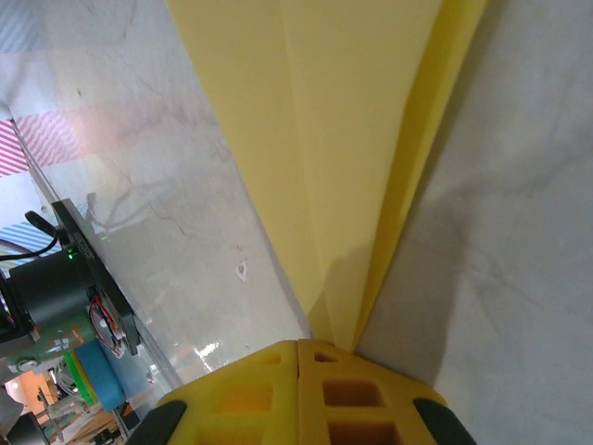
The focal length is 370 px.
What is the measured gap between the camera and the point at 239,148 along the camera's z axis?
0.281ft

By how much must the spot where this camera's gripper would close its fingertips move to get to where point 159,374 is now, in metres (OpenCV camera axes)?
(-0.117, 0.096, 0.223)

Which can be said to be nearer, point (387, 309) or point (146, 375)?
point (387, 309)

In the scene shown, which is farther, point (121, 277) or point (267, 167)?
point (121, 277)

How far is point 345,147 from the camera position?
0.201 ft

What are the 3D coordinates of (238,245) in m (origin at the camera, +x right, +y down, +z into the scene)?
(-0.015, 0.006, 0.105)

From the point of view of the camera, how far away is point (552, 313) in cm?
4.5

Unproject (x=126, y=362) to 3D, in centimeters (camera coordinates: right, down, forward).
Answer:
(-23.8, 20.0, 51.9)

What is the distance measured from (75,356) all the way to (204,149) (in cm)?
80.5

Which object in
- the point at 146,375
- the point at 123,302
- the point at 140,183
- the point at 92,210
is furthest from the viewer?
the point at 146,375

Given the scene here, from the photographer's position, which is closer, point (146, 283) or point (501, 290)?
point (501, 290)

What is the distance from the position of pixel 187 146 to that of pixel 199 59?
0.092ft

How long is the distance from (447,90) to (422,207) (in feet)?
0.06

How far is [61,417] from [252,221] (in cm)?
335.2

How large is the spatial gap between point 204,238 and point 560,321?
0.331 feet

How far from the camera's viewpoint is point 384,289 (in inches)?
2.62

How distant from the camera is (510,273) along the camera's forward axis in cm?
4.7

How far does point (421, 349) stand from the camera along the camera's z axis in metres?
0.07

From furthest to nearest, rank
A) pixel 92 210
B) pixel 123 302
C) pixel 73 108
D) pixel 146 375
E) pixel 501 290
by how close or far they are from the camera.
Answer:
pixel 146 375 → pixel 123 302 → pixel 92 210 → pixel 73 108 → pixel 501 290

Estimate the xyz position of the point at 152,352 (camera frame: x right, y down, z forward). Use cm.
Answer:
(-11.6, 10.7, 30.0)

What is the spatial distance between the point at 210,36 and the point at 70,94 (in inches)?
6.09

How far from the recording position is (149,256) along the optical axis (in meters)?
0.19

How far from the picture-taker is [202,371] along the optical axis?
0.636 feet

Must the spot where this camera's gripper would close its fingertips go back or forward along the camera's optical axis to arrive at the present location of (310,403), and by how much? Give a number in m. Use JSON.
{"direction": "back", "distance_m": 0.030}

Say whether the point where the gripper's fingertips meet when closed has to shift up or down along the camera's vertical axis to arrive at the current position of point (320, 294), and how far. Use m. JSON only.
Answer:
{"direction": "up", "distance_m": 0.019}

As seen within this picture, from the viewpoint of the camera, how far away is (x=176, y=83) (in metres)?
0.10

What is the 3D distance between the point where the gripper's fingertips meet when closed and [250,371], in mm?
22
